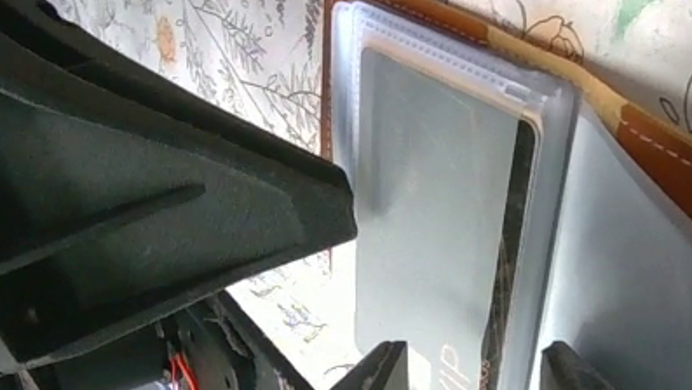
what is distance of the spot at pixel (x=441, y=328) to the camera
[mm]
183 millimeters

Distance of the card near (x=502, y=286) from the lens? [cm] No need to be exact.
16 centimeters

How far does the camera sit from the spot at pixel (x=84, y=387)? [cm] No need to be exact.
38 centimeters

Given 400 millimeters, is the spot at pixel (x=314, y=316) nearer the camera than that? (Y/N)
Y

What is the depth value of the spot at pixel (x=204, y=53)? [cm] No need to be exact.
30 centimeters

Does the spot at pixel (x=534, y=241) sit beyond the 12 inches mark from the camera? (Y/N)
N

